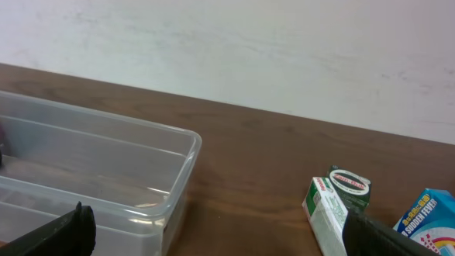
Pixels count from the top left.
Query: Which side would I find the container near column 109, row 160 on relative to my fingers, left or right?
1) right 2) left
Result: 2
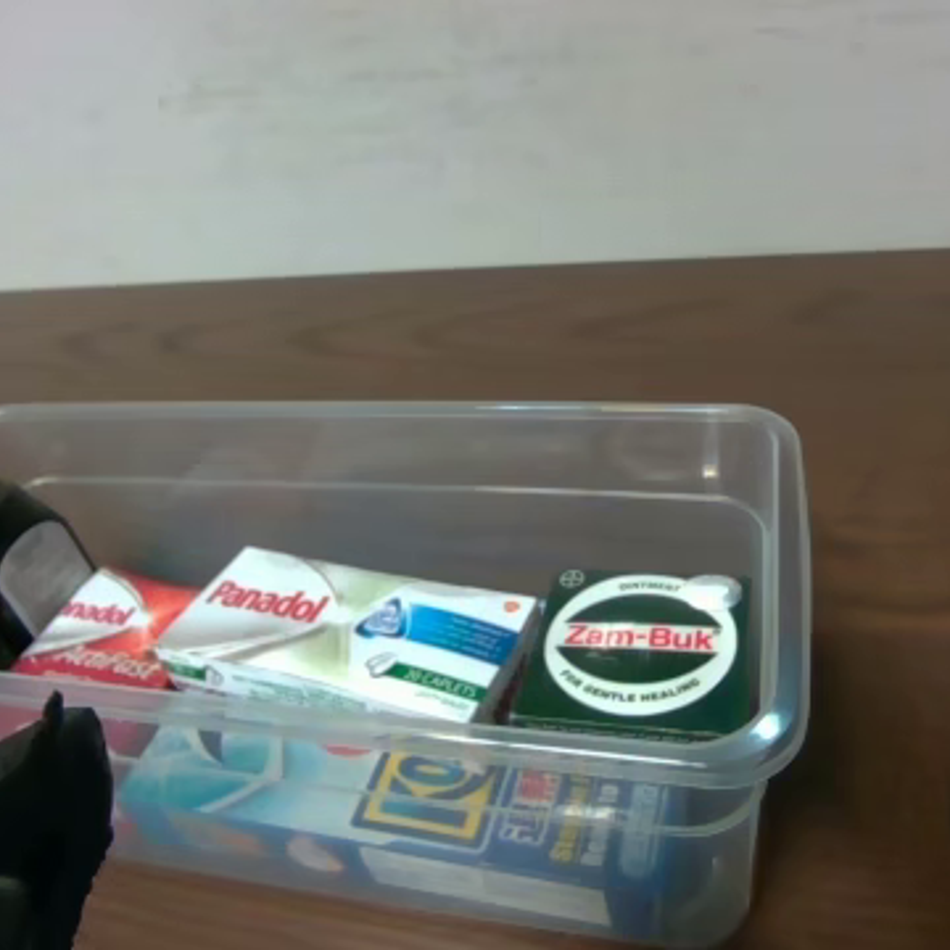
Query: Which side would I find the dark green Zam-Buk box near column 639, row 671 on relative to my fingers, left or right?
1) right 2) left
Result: 1
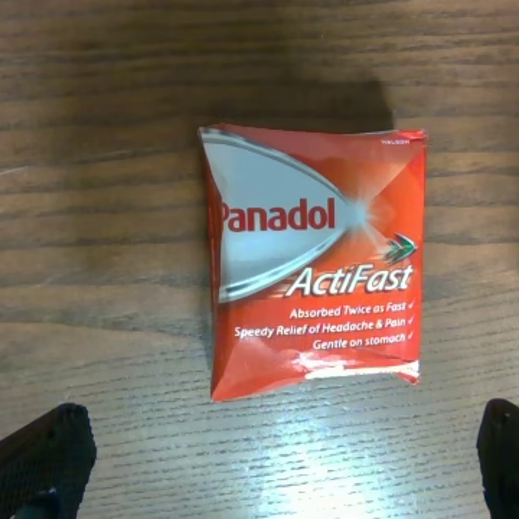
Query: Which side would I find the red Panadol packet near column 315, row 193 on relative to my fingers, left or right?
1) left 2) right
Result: 2
